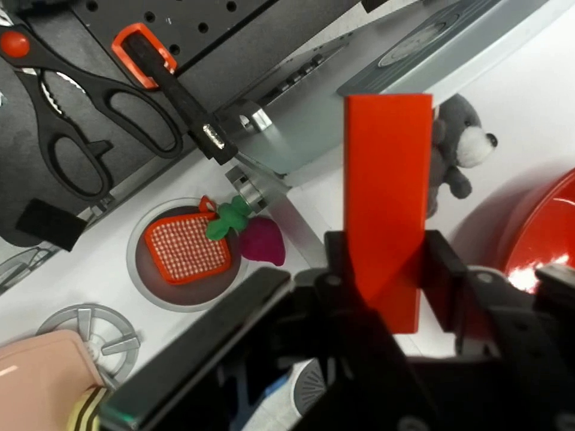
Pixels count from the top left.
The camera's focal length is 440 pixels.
**Please tell me the depth of the point at (204,363) as seen from the camera.
a) 9.3 cm b) 2.4 cm c) 4.7 cm**
a

**Please tell me the depth of the white muzzle @ (474,148) as seen from the camera.
a) 20.0 cm b) 9.4 cm**
a

**Please tell me the depth of the orange-red elongated rectangular block @ (388,161) as seen from the camera.
a) 59.8 cm b) 15.1 cm c) 30.0 cm d) 7.6 cm**
b

**Please tell me the depth of the point at (570,94) as seen from the camera.
a) 55.3 cm b) 25.5 cm c) 11.8 cm**
b

